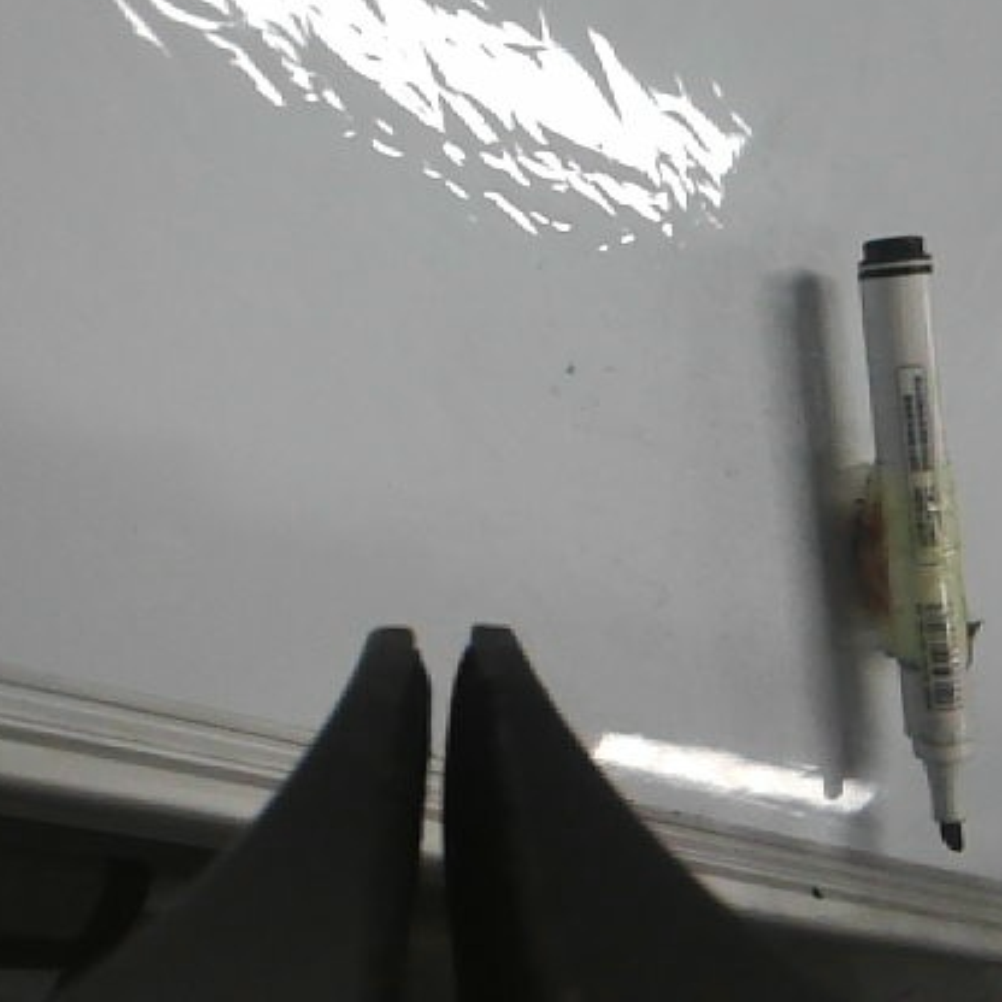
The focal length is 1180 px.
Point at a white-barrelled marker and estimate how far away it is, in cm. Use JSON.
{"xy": [930, 634], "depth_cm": 26.7}
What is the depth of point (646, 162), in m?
0.257
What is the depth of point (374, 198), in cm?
23.0
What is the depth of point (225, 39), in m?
0.218
